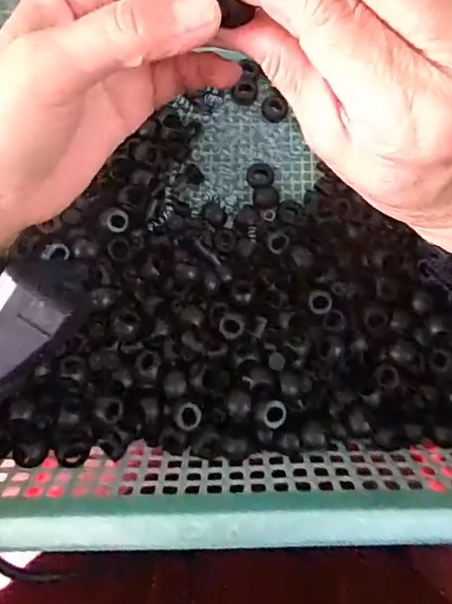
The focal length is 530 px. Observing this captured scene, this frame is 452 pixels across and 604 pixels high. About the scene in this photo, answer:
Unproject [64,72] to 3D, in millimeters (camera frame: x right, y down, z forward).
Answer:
(-49, -70, 147)

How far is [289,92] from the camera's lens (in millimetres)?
169

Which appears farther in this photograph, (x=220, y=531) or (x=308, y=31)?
(x=220, y=531)

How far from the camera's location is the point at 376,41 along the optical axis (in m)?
0.13

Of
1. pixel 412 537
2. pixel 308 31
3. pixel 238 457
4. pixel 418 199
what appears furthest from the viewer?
pixel 238 457

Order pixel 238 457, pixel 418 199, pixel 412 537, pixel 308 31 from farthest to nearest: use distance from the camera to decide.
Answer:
pixel 238 457 > pixel 412 537 > pixel 418 199 > pixel 308 31

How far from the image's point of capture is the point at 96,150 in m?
0.21

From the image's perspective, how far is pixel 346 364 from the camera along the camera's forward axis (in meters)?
0.32

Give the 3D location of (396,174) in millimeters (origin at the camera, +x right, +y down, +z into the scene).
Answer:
(53, -41, 159)

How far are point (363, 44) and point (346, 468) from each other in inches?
8.79

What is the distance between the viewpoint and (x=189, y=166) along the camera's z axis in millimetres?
337

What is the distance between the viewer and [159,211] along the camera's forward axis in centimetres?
32.8

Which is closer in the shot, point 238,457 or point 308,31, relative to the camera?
point 308,31

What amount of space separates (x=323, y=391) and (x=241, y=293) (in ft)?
0.23

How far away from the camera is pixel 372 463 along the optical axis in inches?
11.81

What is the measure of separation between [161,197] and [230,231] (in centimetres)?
4.9

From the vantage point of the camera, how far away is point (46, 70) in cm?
14.7

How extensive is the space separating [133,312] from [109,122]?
13.5 centimetres

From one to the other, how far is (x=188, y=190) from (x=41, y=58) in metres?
0.19

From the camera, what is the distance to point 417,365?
0.32 metres

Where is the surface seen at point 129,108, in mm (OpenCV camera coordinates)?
(-42, -85, 214)

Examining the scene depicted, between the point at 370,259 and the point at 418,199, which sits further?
the point at 370,259

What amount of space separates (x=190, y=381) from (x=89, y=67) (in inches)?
7.70
